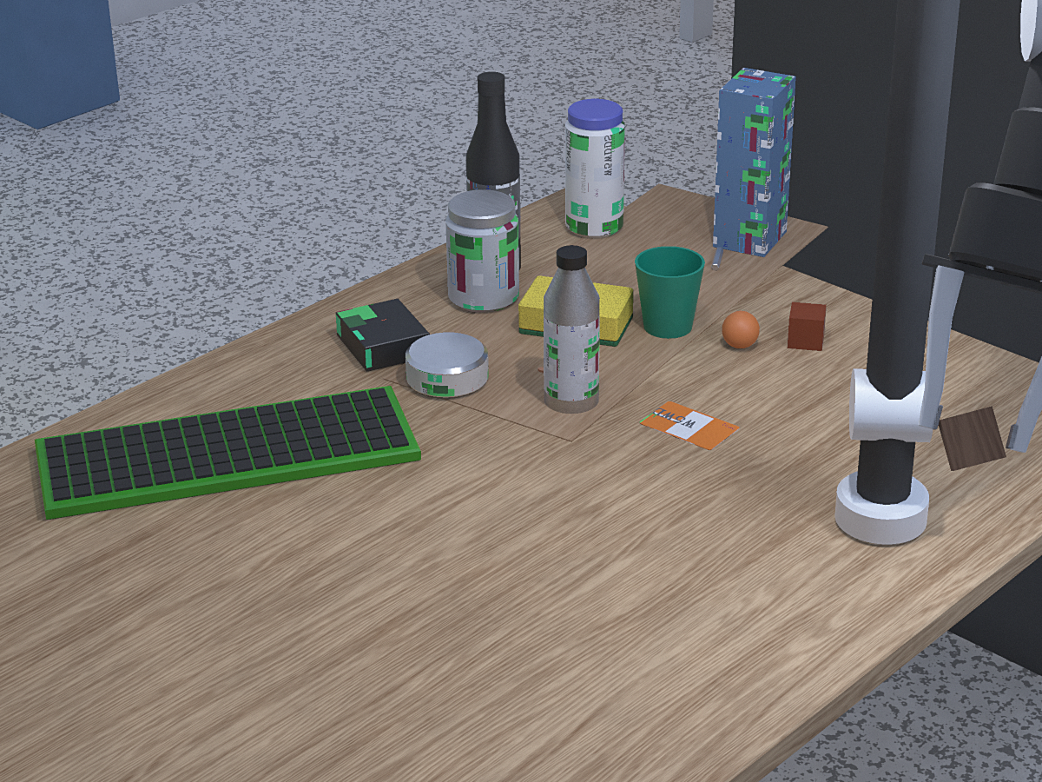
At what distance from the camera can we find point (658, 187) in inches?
98.84

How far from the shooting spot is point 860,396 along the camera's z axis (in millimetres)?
1784

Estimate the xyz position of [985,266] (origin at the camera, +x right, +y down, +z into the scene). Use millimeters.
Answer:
(293, -79, 1283)

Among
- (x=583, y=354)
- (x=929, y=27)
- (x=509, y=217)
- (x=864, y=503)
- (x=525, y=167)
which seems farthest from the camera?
(x=525, y=167)

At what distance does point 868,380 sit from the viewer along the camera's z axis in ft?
5.874

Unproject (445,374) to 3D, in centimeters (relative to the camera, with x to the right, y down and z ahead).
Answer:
(-7.7, -1.7, 205.5)

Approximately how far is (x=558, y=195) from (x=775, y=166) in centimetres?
31.0

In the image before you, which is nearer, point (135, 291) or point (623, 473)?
point (623, 473)

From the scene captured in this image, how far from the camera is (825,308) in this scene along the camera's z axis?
2.157m

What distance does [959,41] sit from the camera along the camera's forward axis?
2442 millimetres

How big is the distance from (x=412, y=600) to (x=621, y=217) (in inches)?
29.74

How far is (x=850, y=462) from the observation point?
196.3cm

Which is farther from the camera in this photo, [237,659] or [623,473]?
[623,473]

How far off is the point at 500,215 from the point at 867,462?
54.8 cm

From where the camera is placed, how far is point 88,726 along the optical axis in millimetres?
1635

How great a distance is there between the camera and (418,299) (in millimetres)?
2265

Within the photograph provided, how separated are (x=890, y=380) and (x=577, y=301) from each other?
0.351 metres
